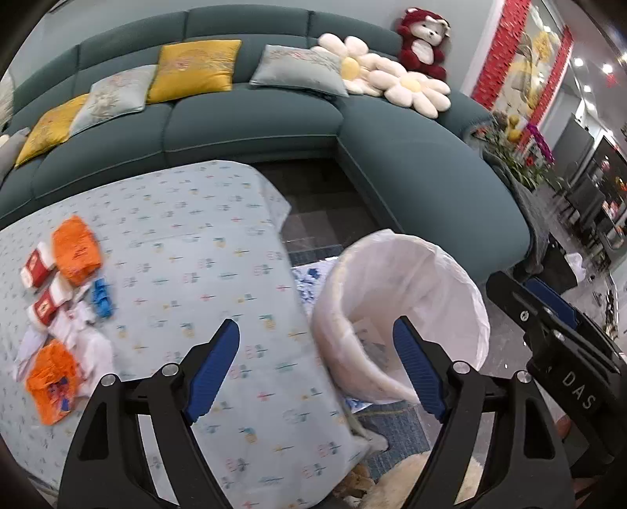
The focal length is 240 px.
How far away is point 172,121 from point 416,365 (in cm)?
98.6

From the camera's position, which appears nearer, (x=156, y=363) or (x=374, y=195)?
(x=156, y=363)

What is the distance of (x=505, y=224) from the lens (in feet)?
1.982

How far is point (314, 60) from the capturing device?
33.95 inches

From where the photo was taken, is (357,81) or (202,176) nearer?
(202,176)

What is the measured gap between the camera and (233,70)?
849 millimetres

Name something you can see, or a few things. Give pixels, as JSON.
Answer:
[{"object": "orange wrappers", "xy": [74, 250]}]

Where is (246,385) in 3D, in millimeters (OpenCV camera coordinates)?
(-73, 140, 223)

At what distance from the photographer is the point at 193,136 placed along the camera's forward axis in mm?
698

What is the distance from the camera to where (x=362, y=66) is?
1.104 m

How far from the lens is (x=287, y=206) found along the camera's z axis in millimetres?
607

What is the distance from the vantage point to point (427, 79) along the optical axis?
3.673 feet

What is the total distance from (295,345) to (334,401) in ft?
0.257

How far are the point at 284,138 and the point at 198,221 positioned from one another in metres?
0.639

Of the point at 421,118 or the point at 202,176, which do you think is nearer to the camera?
the point at 202,176

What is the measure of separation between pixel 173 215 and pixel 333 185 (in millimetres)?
954

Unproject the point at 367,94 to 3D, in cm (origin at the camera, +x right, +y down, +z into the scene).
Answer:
(29.7, -89.4, 111.1)

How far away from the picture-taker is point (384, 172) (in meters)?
0.690
